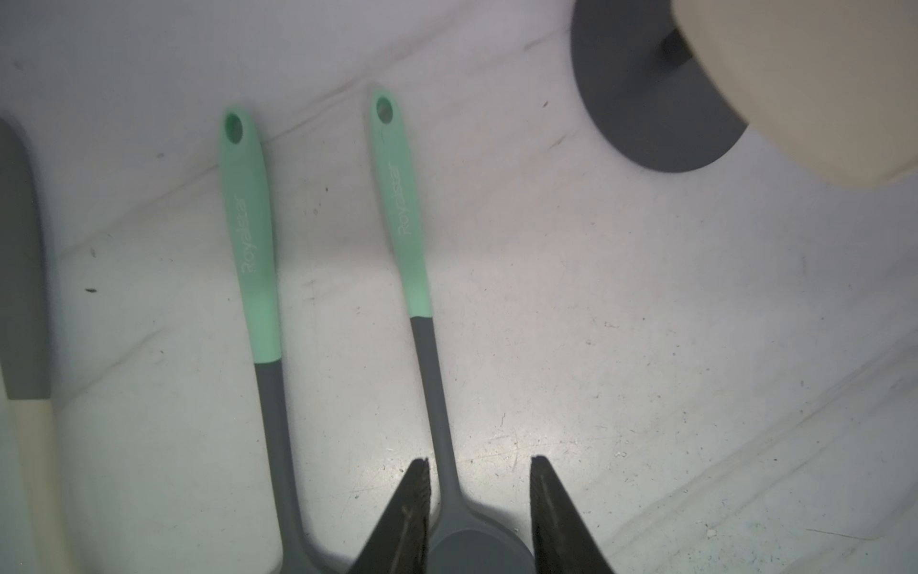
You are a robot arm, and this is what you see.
### For alignment with the mint green handle at (244, 176), how much vertical motion in the tool frame does the gripper need, in centimeters? Don't use digits.
up: six centimetres

### What's the forward offset of the mint green handle at (244, 176) from the fingertips along the tool axis, in centimeters? Don't use digits.
ten centimetres

### To get my fingers lined up with the mint green handle at (244, 176), which way and how far do I move sideways, in centimeters? Don't use digits.
left: eleven centimetres

